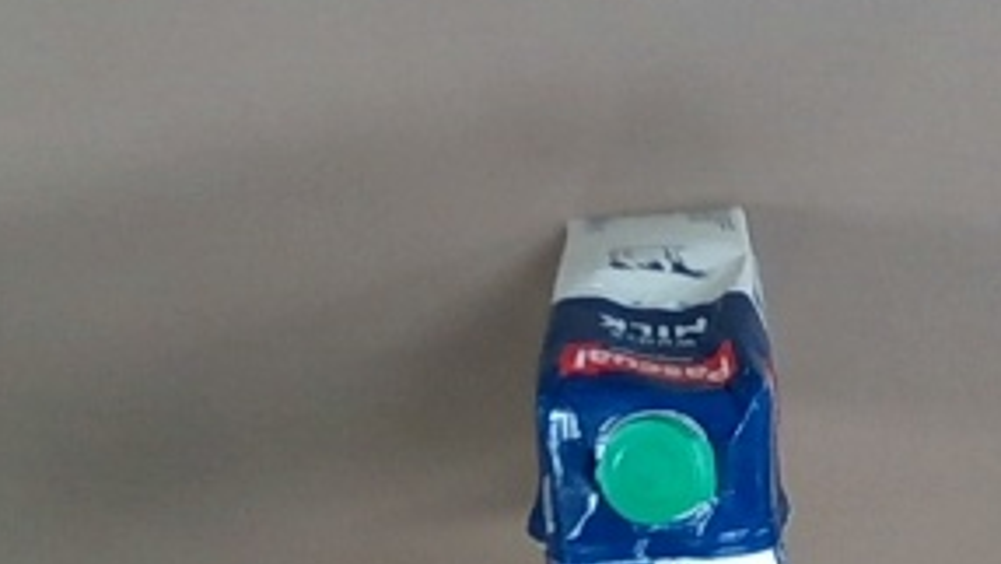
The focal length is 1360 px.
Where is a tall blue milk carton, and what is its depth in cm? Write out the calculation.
Location: (663, 509)
Endpoints: (540, 425), (774, 408)
Size in pixels = √((774 - 540)² + (425 - 408)²) = 235 px
True size ≈ 6.9 cm
Distance from the camera = focal length · true size / size in pixels = 1360 · 6.9 / 235 = 39.9 cm
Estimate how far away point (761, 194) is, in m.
0.58
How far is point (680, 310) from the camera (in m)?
0.47
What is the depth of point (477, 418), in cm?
60.3
